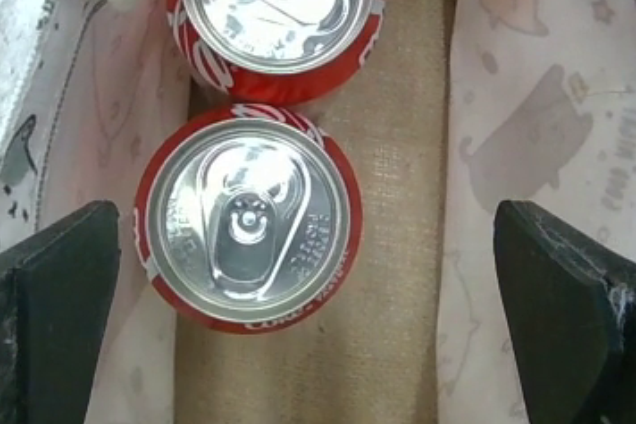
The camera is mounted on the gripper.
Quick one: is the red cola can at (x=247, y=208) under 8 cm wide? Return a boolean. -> true
